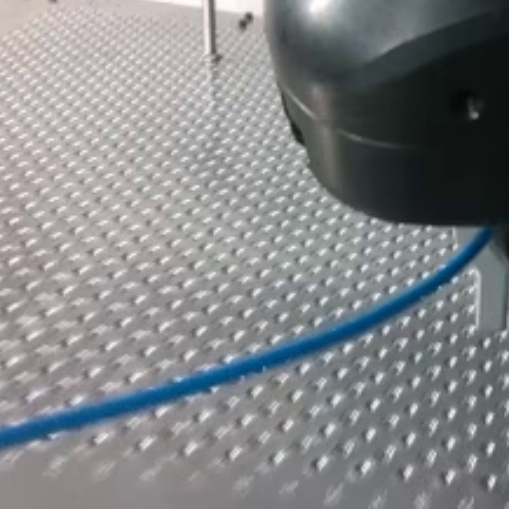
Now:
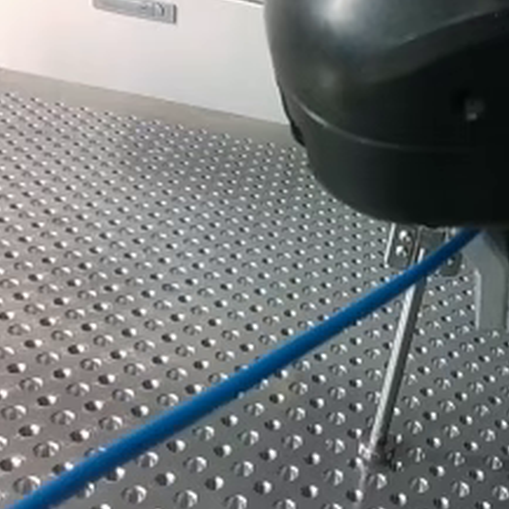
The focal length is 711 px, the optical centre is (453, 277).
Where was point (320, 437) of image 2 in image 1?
out of view
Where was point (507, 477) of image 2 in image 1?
out of view
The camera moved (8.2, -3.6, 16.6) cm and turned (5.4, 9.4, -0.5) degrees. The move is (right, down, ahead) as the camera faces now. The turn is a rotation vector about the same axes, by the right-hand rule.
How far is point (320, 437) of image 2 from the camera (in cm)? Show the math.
In image 1: out of view, so can't triangulate
Depth ≈ 34.5 cm
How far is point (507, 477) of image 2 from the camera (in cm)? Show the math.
In image 1: out of view, so can't triangulate
Depth ≈ 35.4 cm
